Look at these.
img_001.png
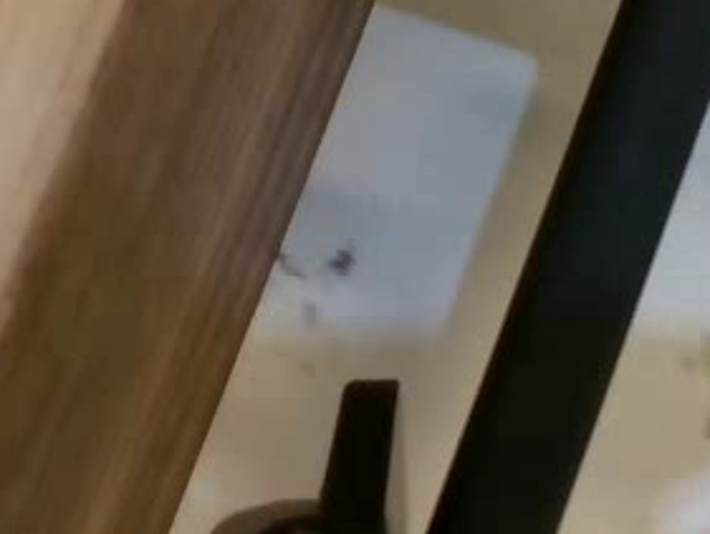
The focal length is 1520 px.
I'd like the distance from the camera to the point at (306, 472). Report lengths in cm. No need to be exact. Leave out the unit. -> 26
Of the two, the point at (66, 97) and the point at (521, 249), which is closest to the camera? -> point at (66, 97)
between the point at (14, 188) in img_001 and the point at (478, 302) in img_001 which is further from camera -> point at (478, 302) in img_001
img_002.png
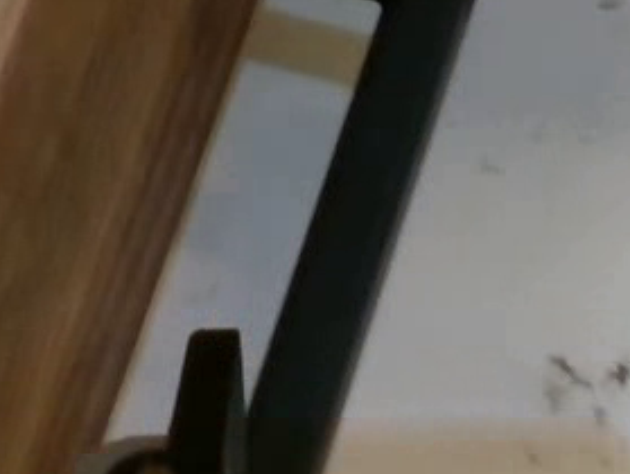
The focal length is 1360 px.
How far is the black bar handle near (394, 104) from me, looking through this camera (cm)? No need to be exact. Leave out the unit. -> 24
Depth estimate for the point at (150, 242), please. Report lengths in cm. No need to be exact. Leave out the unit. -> 29
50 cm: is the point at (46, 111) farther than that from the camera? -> No.
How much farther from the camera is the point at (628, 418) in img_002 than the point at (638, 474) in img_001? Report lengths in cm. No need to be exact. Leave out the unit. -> 4
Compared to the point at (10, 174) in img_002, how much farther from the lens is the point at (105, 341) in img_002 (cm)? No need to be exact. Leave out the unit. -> 7
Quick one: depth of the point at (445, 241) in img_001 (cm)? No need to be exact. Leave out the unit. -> 26
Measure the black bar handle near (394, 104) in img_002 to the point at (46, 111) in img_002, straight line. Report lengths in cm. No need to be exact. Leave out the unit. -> 6
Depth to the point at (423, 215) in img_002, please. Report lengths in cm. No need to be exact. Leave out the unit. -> 31
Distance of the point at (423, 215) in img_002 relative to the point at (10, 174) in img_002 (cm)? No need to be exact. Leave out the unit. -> 12
